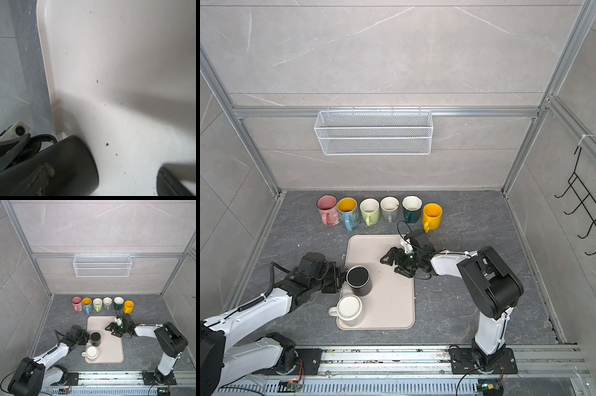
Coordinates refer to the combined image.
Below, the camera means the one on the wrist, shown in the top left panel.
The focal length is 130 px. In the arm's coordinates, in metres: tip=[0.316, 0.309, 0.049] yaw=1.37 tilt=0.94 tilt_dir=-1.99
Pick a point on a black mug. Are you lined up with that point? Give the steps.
Black mug: at (64, 163)
Spot straight below the gripper: (131, 152)
Error right in the picture ≈ -0.076 m
Error up in the picture ≈ -0.046 m
Picture right, in the arm's axes = (cos(yaw), sin(yaw)) = (cos(1.37), sin(1.37)) = (0.199, 0.980)
Picture up, in the arm's axes = (-sin(yaw), cos(yaw)) = (-0.980, 0.199)
Move = error right × picture right + error up × picture up = -0.076 × (0.199, 0.980) + (-0.046) × (-0.980, 0.199) = (0.030, -0.084) m
New position = tip + move = (0.316, 0.309) + (0.030, -0.084) = (0.346, 0.225) m
Length of the move = √(0.030² + (-0.084)²) = 0.089 m
Lined up (within 0.02 m)? 0.089 ≥ 0.02, so no
